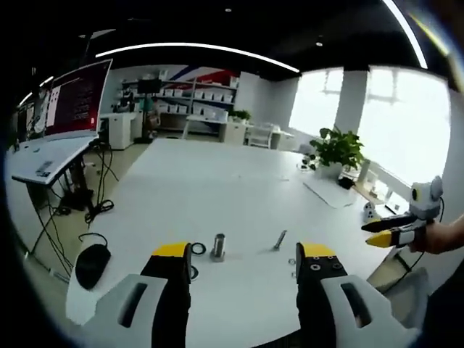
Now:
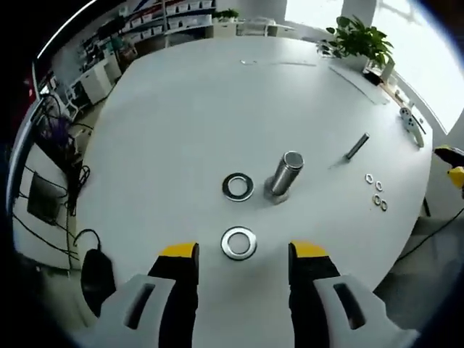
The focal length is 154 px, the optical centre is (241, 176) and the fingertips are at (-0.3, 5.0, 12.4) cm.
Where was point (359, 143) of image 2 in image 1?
[280, 237]
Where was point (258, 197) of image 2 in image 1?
[206, 256]
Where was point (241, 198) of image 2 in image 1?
[198, 254]
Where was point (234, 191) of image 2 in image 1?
[195, 250]
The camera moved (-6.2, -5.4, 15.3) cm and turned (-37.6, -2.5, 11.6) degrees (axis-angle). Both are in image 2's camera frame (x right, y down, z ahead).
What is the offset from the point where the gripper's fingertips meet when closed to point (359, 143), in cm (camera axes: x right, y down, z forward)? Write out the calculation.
In image 1: (280, 237)
Lens distortion: too large to triangulate
Depth by eye ≈ 16.8 cm
Right of the camera ≈ 16.8 cm
Down from the camera ≈ -4.6 cm
From the fingertips = (right, down, depth) - fingertips = (16.8, -4.6, 16.8) - (-0.3, 5.0, 12.4) = (17.1, -9.6, 4.4) cm
Is that point where the fingertips would close? no
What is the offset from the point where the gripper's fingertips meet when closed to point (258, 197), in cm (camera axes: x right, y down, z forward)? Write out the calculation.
In image 1: (206, 256)
Lens distortion: too large to triangulate
Depth by eye ≈ 17.3 cm
Right of the camera = (x - centre x) * depth / focal length = (258 - 241) * 17.3 / 154 = 1.9 cm
Down from the camera = (y - centre y) * depth / focal length = (197 - 176) * 17.3 / 154 = 2.4 cm
From the fingertips = (right, down, depth) - fingertips = (1.9, 2.4, 17.3) - (-0.3, 5.0, 12.4) = (2.2, -2.6, 4.9) cm
Is that point where the fingertips would close? no
